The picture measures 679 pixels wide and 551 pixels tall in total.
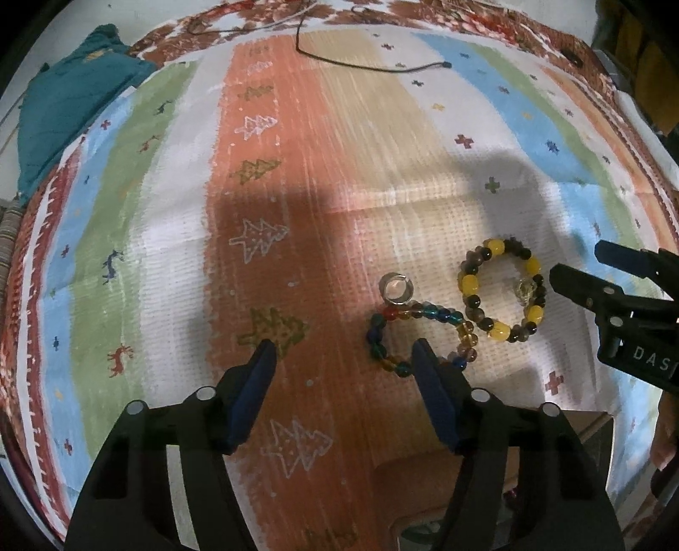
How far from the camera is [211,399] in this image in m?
0.07

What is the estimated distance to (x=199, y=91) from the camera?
23.8 cm

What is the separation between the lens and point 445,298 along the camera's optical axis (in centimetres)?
16.3

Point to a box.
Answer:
(585, 429)

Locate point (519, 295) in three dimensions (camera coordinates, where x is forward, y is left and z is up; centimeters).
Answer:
(16.3, -13.1, -1.2)

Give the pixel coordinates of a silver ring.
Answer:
(397, 288)

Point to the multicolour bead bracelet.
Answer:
(418, 334)

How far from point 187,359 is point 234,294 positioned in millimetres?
56

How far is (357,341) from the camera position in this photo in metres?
0.15

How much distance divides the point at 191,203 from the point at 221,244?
0.05 metres

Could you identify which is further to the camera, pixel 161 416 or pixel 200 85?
pixel 200 85

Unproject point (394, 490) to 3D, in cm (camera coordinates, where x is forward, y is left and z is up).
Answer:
(12.1, -3.1, -13.1)

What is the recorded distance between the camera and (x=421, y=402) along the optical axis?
0.465 ft

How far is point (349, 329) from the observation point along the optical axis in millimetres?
155

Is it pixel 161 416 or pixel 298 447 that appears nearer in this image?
pixel 161 416

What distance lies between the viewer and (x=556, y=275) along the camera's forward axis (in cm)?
11.8

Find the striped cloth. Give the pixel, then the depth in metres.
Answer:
(169, 254), 0.166 metres

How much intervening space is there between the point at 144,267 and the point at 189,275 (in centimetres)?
4.9

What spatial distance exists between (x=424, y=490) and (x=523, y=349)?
0.391 feet

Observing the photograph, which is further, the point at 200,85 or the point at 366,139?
the point at 200,85

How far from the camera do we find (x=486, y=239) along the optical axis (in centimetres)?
17.6
